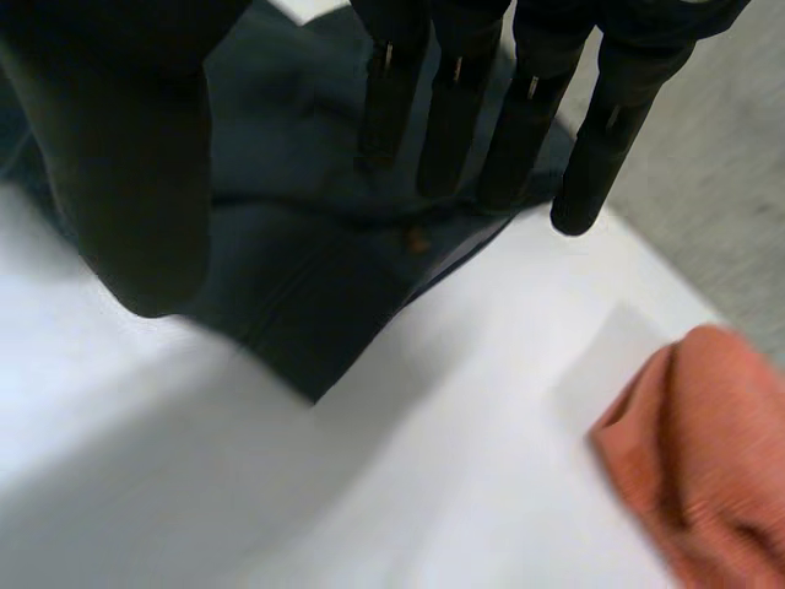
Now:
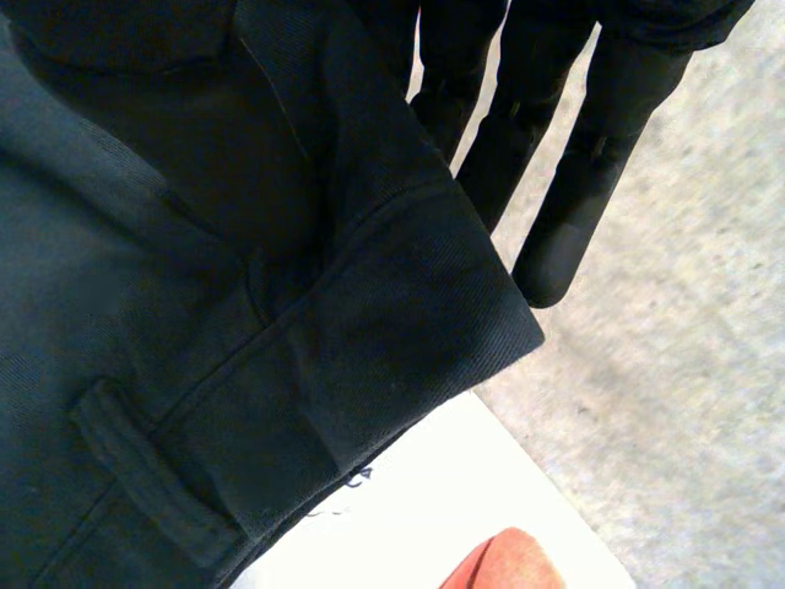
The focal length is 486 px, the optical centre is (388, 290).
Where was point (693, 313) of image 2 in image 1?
out of view
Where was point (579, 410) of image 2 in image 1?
[756, 211]
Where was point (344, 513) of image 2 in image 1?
[501, 299]
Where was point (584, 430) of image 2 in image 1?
[762, 235]
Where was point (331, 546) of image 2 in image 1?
[496, 330]
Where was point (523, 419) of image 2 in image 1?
[675, 230]
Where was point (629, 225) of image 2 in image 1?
out of view
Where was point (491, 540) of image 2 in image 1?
[674, 343]
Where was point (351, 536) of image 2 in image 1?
[515, 323]
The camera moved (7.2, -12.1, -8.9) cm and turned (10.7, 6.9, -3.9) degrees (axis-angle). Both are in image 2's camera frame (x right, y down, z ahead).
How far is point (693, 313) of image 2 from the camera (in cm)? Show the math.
Match in image 1: out of view, so can't triangulate
Depth by eye ≈ 55.6 cm
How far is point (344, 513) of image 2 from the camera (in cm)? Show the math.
Match in image 1: (501, 299)
Lens distortion: small
Without the rotation = (501, 299) rotated by (-10.7, -6.9, 3.9) degrees = (438, 396)
Disparity in y = 396 − 513 = -117 px
Pixels from centre = 396 − 290 = 106 px
Depth = (focal length × move down − pixels from centre × move ahead) ÷ disparity = (486 × (-12.1) − 106 × (-8.9)) ÷ (-117) = (-5880.6 − (-943.4)) ÷ (-117) = -4937.2 ÷ (-117) = 42.2 cm
